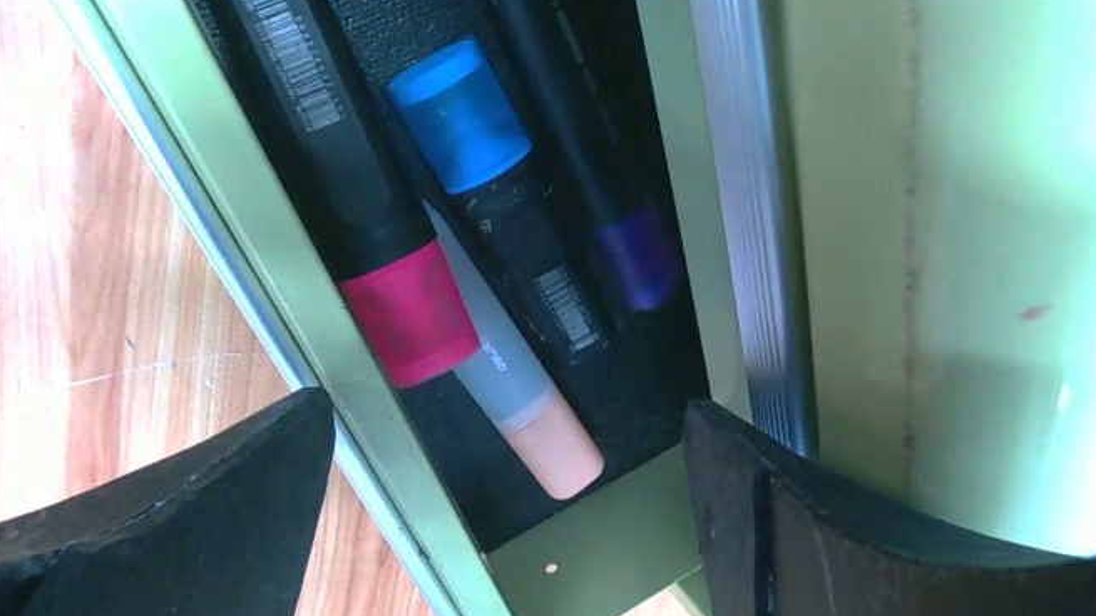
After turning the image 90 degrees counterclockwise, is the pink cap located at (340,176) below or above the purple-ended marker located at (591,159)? below
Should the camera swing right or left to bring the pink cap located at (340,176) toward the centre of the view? left
